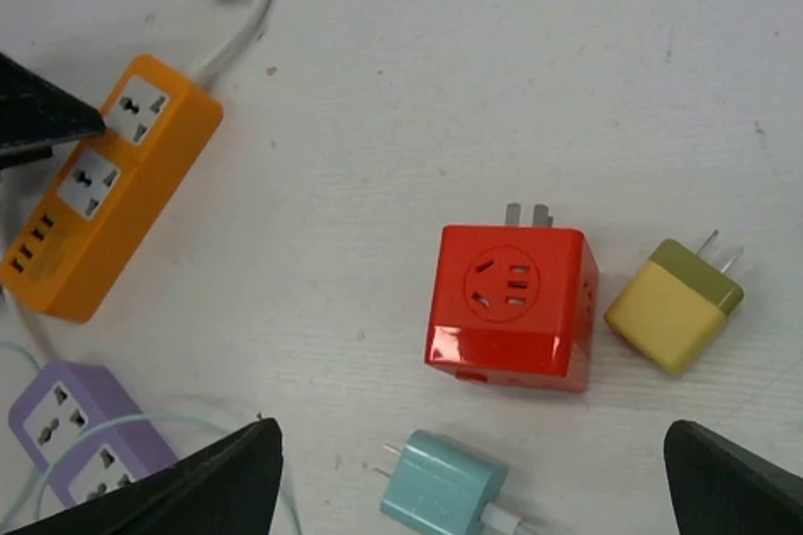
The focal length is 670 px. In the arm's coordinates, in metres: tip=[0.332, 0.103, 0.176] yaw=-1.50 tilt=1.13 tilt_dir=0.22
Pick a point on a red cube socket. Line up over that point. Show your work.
Red cube socket: pixel (516, 287)
Going straight down, the gripper lands at: (584, 475)
Gap right in the picture ≈ -0.016 m
Gap up in the picture ≈ 0.069 m
Picture right, in the arm's axes = (cos(yaw), sin(yaw)) = (cos(-1.50), sin(-1.50)) = (0.071, -0.997)
Picture up, in the arm's axes = (-sin(yaw), cos(yaw)) = (0.997, 0.071)
Move = gap right * picture right + gap up * picture up = -0.016 * (0.071, -0.997) + 0.069 * (0.997, 0.071) = (0.068, 0.021) m
Target = tip + move = (0.332, 0.103) + (0.068, 0.021) = (0.400, 0.124) m
Distance to move = sqrt(0.068^2 + 0.021^2) = 0.071 m
Lined up to begin with (within 0.02 m)? 0.071 >= 0.02, so no
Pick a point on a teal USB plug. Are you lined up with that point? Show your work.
Teal USB plug: pixel (440, 489)
Going straight down, the gripper lands at: (584, 475)
Gap right in the picture ≈ -0.059 m
Gap up in the picture ≈ -0.008 m
Picture right, in the arm's axes = (cos(yaw), sin(yaw)) = (cos(-1.50), sin(-1.50)) = (0.071, -0.997)
Picture up, in the arm's axes = (-sin(yaw), cos(yaw)) = (0.997, 0.071)
Move = gap right * picture right + gap up * picture up = -0.059 * (0.071, -0.997) + (-0.008) * (0.997, 0.071) = (-0.012, 0.058) m
Target = tip + move = (0.332, 0.103) + (-0.012, 0.058) = (0.320, 0.161) m
Distance to move = sqrt((-0.012)^2 + 0.058^2) = 0.059 m
Lined up (within 0.02 m)? 0.059 >= 0.02, so no
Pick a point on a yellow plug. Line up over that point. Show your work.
Yellow plug: pixel (674, 308)
Going straight down, the gripper lands at: (584, 475)
Gap right in the picture ≈ 0.043 m
Gap up in the picture ≈ 0.065 m
Picture right, in the arm's axes = (cos(yaw), sin(yaw)) = (cos(-1.50), sin(-1.50)) = (0.071, -0.997)
Picture up, in the arm's axes = (-sin(yaw), cos(yaw)) = (0.997, 0.071)
Move = gap right * picture right + gap up * picture up = 0.043 * (0.071, -0.997) + 0.065 * (0.997, 0.071) = (0.068, -0.038) m
Target = tip + move = (0.332, 0.103) + (0.068, -0.038) = (0.400, 0.065) m
Distance to move = sqrt(0.068^2 + (-0.038)^2) = 0.078 m
Lined up to begin with (within 0.02 m)? 0.078 >= 0.02, so no
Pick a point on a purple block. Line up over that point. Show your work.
Purple block: pixel (70, 398)
Going straight down, the gripper lands at: (584, 475)
Gap right in the picture ≈ -0.268 m
Gap up in the picture ≈ 0.040 m
Picture right, in the arm's axes = (cos(yaw), sin(yaw)) = (cos(-1.50), sin(-1.50)) = (0.071, -0.997)
Picture up, in the arm's axes = (-sin(yaw), cos(yaw)) = (0.997, 0.071)
Move = gap right * picture right + gap up * picture up = -0.268 * (0.071, -0.997) + 0.040 * (0.997, 0.071) = (0.021, 0.270) m
Target = tip + move = (0.332, 0.103) + (0.021, 0.270) = (0.353, 0.373) m
Distance to move = sqrt(0.021^2 + 0.270^2) = 0.271 m
Lined up to begin with (within 0.02 m)? 0.271 >= 0.02, so no
